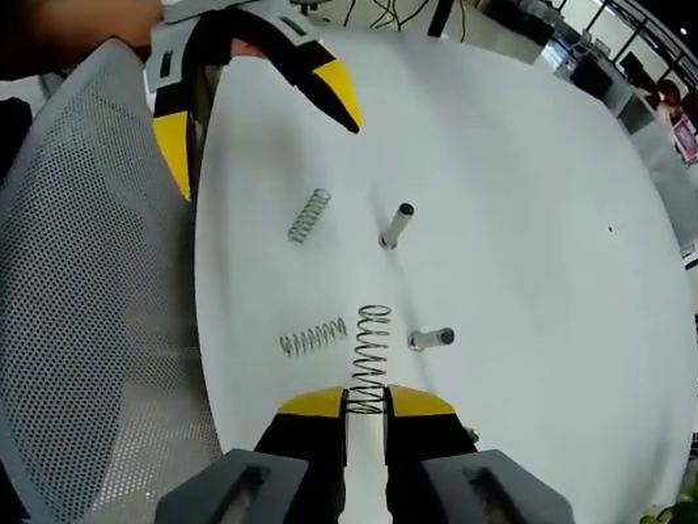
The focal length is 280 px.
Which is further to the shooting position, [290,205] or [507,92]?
[507,92]

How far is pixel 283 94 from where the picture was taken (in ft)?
0.99

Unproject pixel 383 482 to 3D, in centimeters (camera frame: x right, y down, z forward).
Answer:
(2.6, 17.8, 17.1)

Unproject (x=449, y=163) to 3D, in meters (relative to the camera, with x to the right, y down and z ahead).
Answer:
(0.115, -0.114, 0.290)

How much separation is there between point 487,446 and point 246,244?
0.929ft

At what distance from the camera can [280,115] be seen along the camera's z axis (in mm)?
286

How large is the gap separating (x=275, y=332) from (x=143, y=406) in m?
0.13

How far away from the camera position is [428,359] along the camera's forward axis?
21.2 centimetres

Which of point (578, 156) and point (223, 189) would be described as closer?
point (223, 189)

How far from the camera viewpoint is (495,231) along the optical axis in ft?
0.87

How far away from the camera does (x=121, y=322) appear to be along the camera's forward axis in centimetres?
16.8

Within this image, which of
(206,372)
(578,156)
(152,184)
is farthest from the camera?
(578,156)

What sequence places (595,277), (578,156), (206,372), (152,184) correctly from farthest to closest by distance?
(578,156) → (595,277) → (152,184) → (206,372)

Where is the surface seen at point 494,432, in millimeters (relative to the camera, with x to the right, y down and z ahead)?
(132, 156, 192)

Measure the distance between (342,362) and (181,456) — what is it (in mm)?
162

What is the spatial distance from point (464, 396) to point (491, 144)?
1.027 feet

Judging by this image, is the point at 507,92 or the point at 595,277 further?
the point at 507,92

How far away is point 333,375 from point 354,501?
0.11 meters

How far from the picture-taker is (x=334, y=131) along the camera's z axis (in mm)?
284

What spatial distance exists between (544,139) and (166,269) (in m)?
0.57

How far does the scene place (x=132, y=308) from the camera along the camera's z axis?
18.4cm

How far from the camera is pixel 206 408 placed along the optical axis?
0.20m

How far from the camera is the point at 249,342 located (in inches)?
7.90
